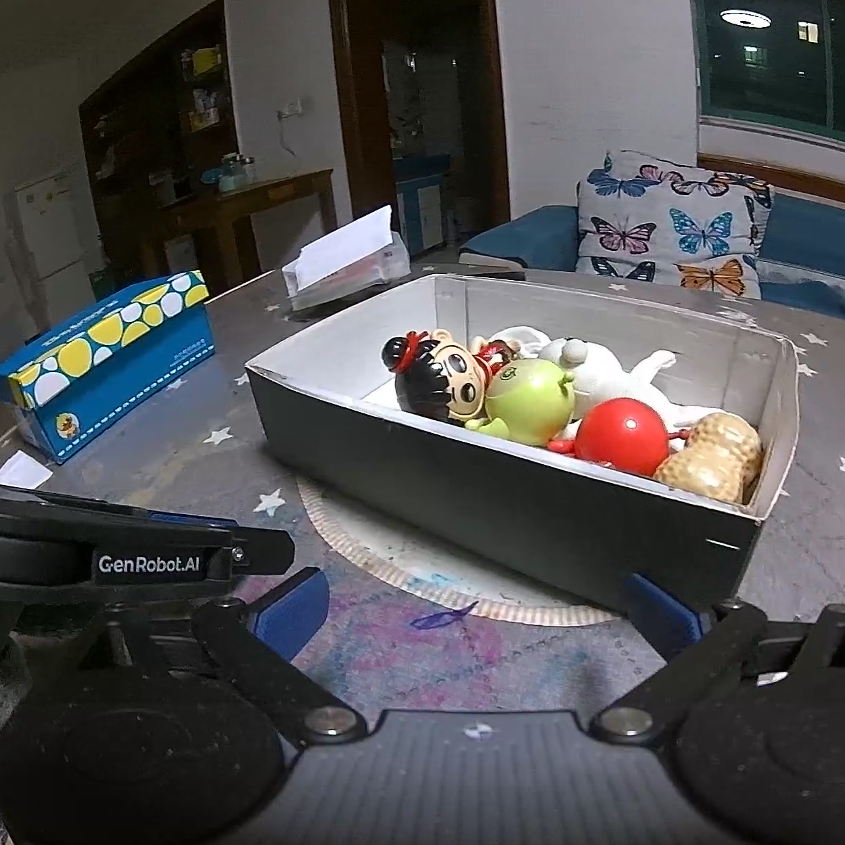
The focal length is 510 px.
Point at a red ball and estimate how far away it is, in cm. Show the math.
Location: (622, 434)
Endpoints: (581, 421), (669, 446)
Size in the image = sqrt((669 - 581)^2 + (446 - 421)^2) = 91 px
Physical size ≈ 4.5 cm
Depth = focal length * physical size / size in the image = 510 * 4.5 / 91 = 25.2 cm
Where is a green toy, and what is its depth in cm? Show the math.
Location: (528, 397)
Endpoints: (487, 389), (572, 411)
Size in the image = sqrt((572 - 487)^2 + (411 - 389)^2) = 88 px
Physical size ≈ 4.7 cm
Depth = focal length * physical size / size in the image = 510 * 4.7 / 88 = 27.2 cm
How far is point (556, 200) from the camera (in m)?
1.877
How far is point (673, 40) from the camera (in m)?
1.298
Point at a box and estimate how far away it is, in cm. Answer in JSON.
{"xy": [565, 522], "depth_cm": 18.9}
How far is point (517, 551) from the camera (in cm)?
21.5
